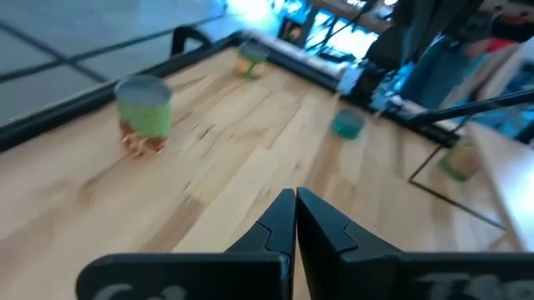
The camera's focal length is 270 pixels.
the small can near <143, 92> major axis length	10cm
